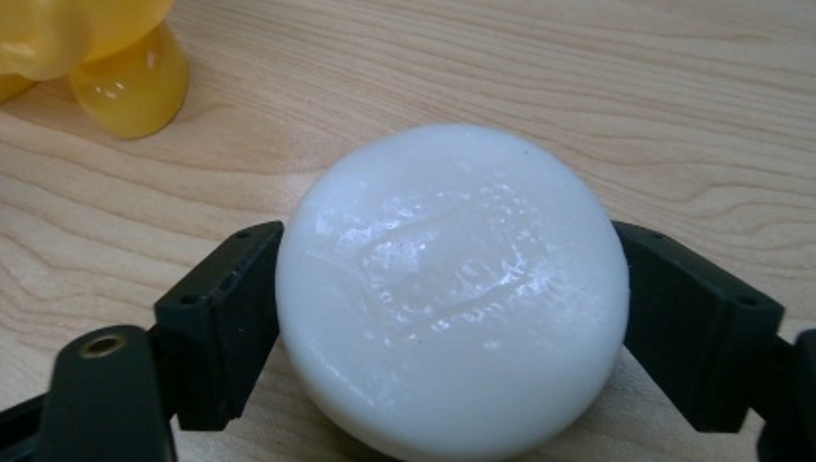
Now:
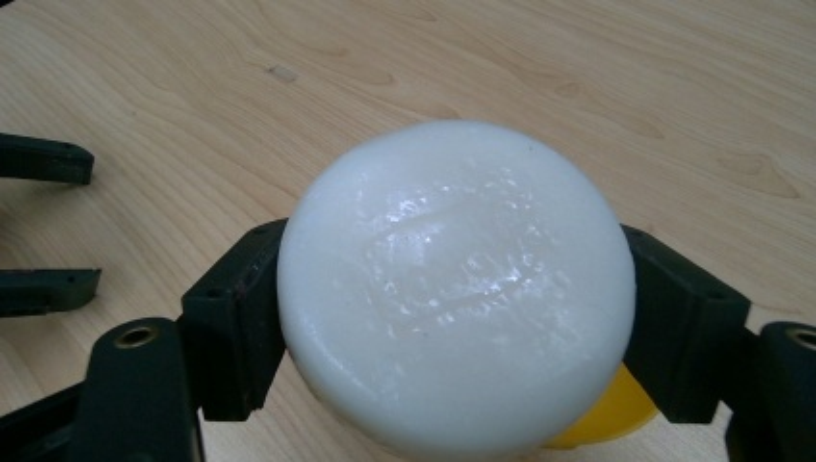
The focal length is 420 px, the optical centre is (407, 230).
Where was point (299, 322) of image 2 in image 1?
moved
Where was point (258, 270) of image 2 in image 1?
on the gripper
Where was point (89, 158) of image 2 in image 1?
out of view
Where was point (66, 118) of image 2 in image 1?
out of view
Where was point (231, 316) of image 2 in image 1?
on the gripper
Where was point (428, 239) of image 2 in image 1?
moved
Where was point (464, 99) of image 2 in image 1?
out of view
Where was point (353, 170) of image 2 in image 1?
moved
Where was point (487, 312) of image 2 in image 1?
moved
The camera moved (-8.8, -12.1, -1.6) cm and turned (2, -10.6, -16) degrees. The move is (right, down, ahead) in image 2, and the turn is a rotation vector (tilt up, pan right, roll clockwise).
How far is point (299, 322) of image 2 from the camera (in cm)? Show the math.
In image 1: it moved, so can't triangulate
Depth ~ 7.0 cm
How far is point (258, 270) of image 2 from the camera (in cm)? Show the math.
In image 1: it moves with the camera, so can't triangulate
Depth ~ 7.6 cm
